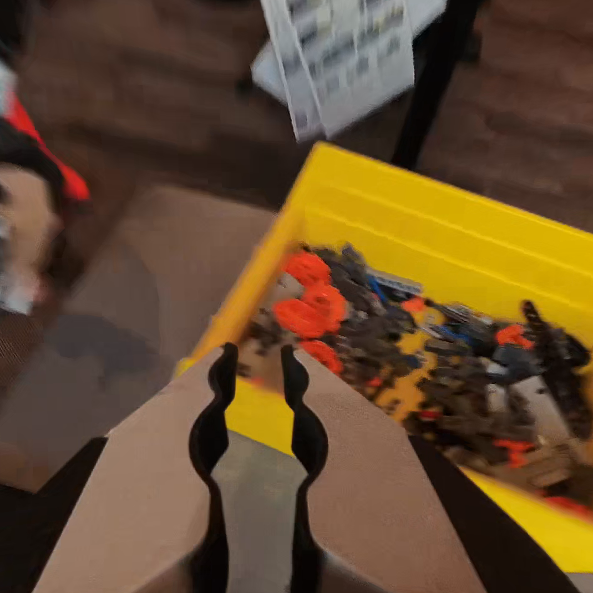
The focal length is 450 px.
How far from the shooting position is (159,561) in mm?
61

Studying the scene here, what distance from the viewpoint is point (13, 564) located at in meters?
0.059

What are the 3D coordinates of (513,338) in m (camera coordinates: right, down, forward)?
(0.175, 0.041, 0.378)

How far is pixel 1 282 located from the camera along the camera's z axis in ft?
0.576

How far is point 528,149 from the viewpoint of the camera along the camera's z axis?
1982 mm

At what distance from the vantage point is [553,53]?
100.79 inches

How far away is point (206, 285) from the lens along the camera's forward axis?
1.302 ft

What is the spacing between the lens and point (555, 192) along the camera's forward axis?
5.978 feet

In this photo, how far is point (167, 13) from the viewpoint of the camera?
7.626 ft

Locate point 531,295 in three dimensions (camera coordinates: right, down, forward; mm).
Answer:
(186, 7, 379)

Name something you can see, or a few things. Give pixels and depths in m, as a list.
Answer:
- yellow bin (455,223): 0.368 m
